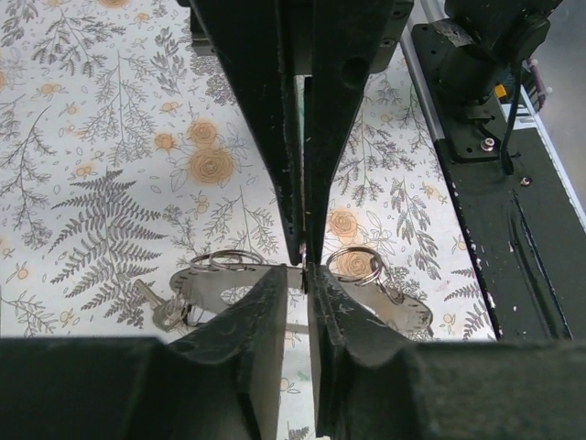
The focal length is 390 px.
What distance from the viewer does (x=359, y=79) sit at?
107 mm

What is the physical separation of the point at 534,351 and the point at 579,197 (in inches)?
18.05

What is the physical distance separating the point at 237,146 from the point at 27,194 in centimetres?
20.2

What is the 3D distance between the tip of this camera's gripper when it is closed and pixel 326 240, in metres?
0.22

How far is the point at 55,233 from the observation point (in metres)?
0.35

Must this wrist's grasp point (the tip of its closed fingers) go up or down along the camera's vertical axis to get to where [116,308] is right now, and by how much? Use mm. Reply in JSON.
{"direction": "down", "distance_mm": 53}

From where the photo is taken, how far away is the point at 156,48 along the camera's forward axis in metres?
0.46

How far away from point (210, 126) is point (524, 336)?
358 mm

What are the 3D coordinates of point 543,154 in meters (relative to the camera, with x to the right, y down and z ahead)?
(0.270, -0.070, 0.416)

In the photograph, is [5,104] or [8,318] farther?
[5,104]

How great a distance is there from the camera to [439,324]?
33.7 cm

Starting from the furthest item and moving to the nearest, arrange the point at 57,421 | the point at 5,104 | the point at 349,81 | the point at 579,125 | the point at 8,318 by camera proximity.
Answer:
the point at 579,125 → the point at 5,104 → the point at 8,318 → the point at 349,81 → the point at 57,421

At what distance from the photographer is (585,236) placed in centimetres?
37.5

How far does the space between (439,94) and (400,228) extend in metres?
0.17

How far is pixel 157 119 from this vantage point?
0.41 meters

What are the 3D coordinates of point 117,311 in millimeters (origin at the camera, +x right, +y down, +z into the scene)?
(-146, 76, 328)

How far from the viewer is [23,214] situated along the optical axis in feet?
1.19

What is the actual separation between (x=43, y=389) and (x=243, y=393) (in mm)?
34

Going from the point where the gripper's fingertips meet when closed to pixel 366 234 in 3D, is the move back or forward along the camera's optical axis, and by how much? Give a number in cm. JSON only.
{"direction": "forward", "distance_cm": 22.1}

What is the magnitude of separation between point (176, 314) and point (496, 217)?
1.030ft

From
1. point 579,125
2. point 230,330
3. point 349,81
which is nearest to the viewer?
point 230,330

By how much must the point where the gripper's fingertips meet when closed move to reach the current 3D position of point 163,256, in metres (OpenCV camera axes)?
(-0.115, 0.012, 0.202)

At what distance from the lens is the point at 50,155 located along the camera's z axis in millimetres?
389

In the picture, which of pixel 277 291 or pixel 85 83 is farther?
pixel 85 83

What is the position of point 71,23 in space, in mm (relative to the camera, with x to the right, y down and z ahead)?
(-261, -232, 467)

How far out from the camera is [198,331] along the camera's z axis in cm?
8.3

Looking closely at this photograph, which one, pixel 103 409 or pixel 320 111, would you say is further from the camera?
pixel 320 111
